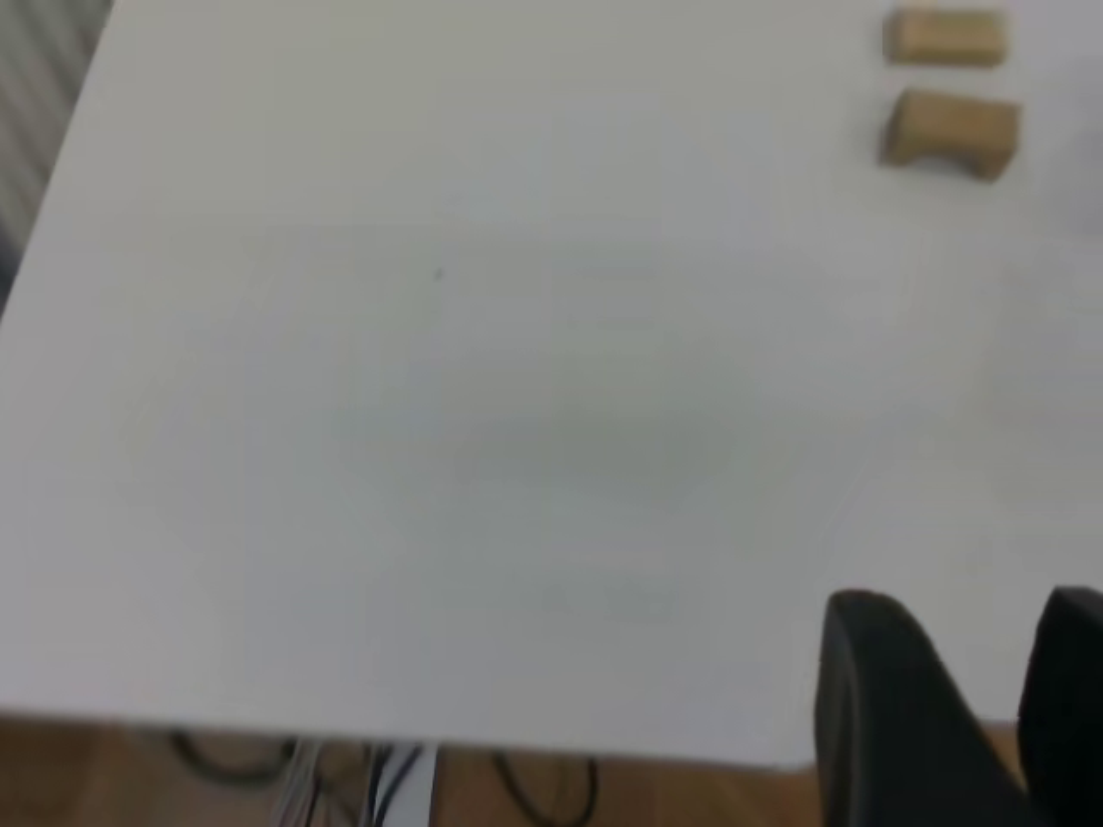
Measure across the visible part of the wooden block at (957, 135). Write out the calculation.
Actual size ≈ 6.3 cm
Edge pixels: (889, 125), (1017, 144)
Size in pixels = √((1017 − 889)² + (144 − 125)²) = 129 px
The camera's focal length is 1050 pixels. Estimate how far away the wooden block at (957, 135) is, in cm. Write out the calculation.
Distance from the camera = focal length × actual size / size in pixels = 1050 × 6.3 / 129 = 51.3 cm
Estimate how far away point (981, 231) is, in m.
0.551
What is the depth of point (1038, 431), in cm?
50.3
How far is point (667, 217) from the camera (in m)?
0.558
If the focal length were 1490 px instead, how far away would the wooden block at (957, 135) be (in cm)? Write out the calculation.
Distance from the camera = focal length × actual size / size in pixels = 1490 × 6.3 / 129 = 72.8 cm
